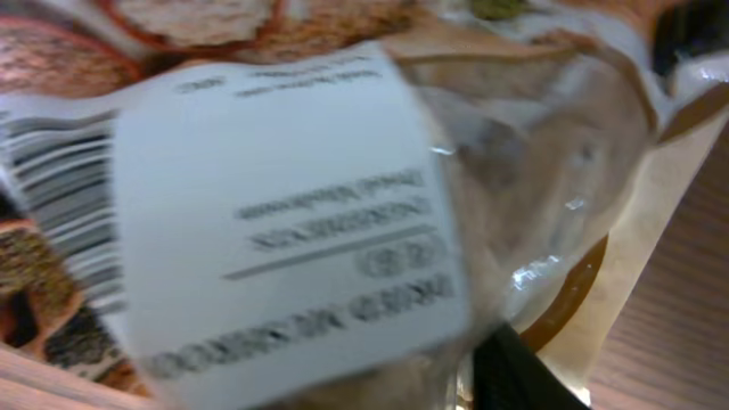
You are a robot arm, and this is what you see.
**Question:** What's the distance from my viewpoint to the spot at pixel (629, 246)?
a. 242mm
b. 154mm
c. 98mm
d. 380mm
**Answer:** c. 98mm

**Question:** Report the depth value at the spot at pixel (623, 230).
a. 26mm
b. 50mm
c. 98mm
**Answer:** c. 98mm

**Question:** Tell me the distance from the viewpoint to the spot at pixel (671, 165).
a. 94mm
b. 143mm
**Answer:** a. 94mm

**Question:** From the viewpoint of this shot, is the spot at pixel (601, 378) under 220mm away?
a. Yes
b. No
**Answer:** a. Yes

**Question:** What is the distance between the camera and the spot at pixel (664, 283)?
a. 43mm
b. 154mm
c. 66mm
d. 101mm
**Answer:** d. 101mm

